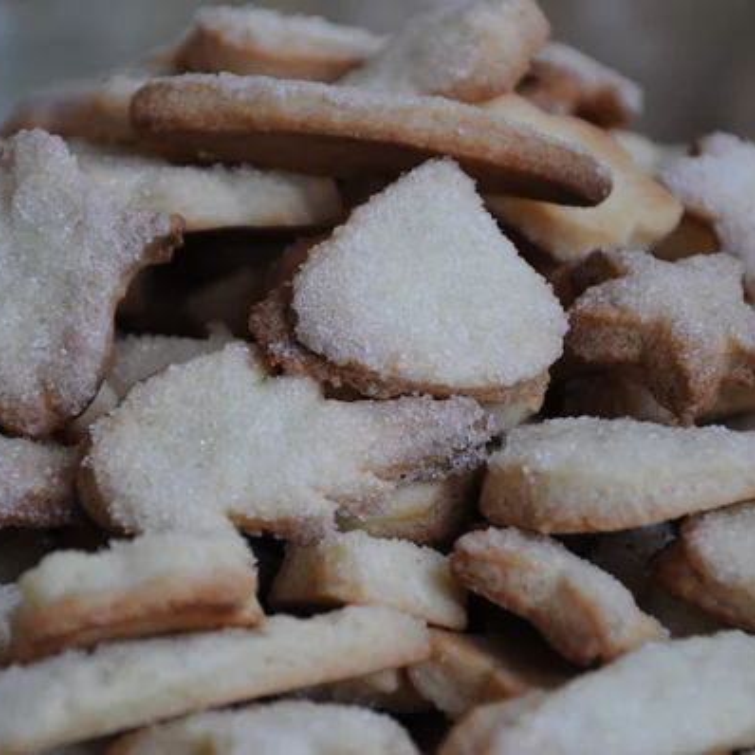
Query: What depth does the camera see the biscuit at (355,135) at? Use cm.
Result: Its depth is about 26.7 centimeters.
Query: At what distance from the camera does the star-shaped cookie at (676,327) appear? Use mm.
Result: Approximately 266 millimeters.
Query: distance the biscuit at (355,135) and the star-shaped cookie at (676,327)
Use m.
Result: Somewhere around 0.056 meters.
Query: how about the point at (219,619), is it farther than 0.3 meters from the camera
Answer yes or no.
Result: No
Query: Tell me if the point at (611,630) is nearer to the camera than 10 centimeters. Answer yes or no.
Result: No
